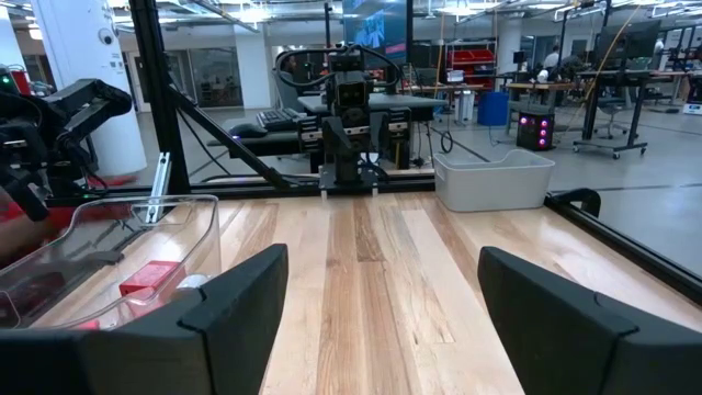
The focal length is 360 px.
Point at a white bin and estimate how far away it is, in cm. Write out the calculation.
Position in the image: (506, 184)
Edge pixels: (435, 183), (550, 177)
Size in the image = sqrt((550 - 435)^2 + (183 - 177)^2) = 115 px
Physical size ≈ 20.1 cm
Depth = focal length * physical size / size in the image = 360 * 20.1 / 115 = 62.9 cm
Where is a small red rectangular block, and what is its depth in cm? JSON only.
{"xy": [151, 274], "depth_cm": 41.0}
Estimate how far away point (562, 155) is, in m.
4.60
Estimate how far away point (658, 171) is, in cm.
379.8
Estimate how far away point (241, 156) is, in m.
0.73
